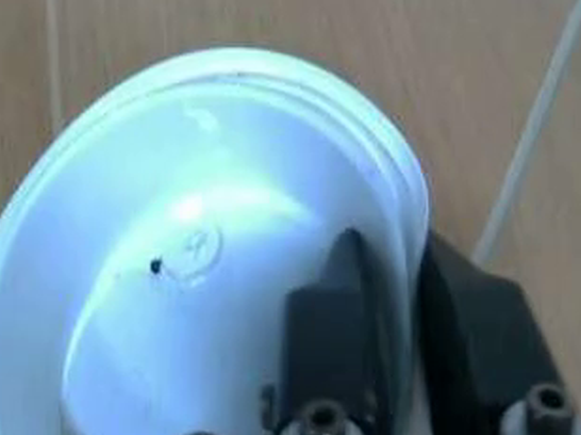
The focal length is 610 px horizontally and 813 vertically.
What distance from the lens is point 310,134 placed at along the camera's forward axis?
132mm

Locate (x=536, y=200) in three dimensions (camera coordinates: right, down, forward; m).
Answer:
(0.056, -0.003, 0.136)

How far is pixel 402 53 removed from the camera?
0.153m

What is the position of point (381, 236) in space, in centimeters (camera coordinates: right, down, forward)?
(1.9, 0.3, 12.5)

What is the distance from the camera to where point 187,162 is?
0.138 meters

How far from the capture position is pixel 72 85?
0.160 m

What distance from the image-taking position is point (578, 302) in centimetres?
12.7

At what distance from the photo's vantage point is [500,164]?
140 mm

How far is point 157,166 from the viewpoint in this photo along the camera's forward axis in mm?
137

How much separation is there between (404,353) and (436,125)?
1.88 inches

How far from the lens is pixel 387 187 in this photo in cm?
12.7

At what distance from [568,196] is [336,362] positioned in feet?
0.235

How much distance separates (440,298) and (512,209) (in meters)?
0.036

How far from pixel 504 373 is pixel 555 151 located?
0.208ft

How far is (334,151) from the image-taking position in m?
0.130

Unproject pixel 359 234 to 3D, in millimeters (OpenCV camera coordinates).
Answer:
(14, 3, 127)

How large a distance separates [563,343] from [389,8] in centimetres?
7.6

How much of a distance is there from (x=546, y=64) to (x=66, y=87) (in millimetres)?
120
